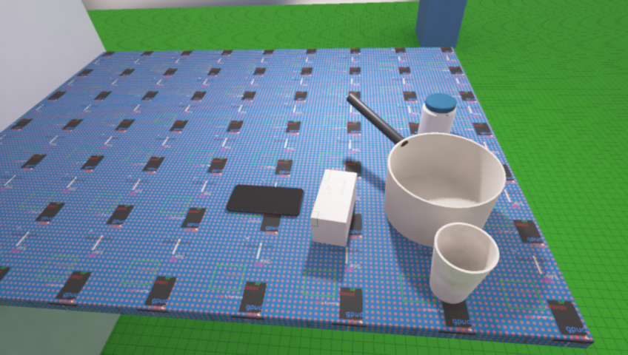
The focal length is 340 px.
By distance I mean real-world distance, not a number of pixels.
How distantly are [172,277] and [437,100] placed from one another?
2.202 ft

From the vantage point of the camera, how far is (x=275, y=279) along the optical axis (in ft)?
1.929

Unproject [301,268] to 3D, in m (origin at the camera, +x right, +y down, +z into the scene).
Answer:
(-0.023, 0.162, 0.602)

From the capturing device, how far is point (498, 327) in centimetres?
51.1

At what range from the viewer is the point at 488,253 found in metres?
0.498

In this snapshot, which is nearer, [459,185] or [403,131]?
[459,185]

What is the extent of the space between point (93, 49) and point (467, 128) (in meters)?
1.385

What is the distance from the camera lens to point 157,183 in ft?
2.574

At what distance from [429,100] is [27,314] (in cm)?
136.2

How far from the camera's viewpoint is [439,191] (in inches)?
28.03

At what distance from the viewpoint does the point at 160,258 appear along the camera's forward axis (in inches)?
24.91

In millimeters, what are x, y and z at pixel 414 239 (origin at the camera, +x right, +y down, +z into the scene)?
(186, 116, 626)

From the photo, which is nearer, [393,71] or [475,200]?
[475,200]

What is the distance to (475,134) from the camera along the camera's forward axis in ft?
2.793

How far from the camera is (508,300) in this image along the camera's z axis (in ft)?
1.770

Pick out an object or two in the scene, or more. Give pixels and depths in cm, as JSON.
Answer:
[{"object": "phone", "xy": [266, 200], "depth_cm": 71.6}, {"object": "jar", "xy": [438, 114], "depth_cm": 77.4}, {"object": "cup", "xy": [463, 255], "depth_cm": 54.5}, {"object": "pot", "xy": [435, 180], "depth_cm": 73.6}]

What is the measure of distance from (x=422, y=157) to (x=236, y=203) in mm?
405

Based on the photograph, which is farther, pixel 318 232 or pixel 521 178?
pixel 521 178
